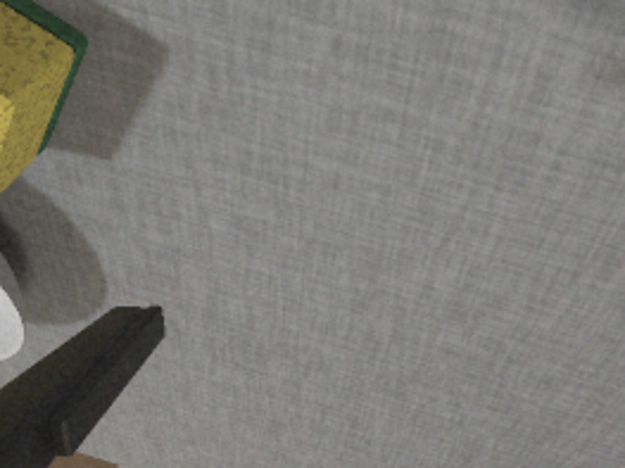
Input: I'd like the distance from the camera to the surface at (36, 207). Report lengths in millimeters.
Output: about 310 mm
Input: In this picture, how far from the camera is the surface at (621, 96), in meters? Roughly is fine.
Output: about 0.17 m
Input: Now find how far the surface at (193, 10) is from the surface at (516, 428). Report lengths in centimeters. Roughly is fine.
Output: about 24 cm
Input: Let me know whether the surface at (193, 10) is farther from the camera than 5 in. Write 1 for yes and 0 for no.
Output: 1
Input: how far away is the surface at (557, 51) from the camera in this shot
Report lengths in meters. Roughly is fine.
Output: about 0.16 m
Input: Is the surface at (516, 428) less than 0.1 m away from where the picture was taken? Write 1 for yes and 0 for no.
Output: 0
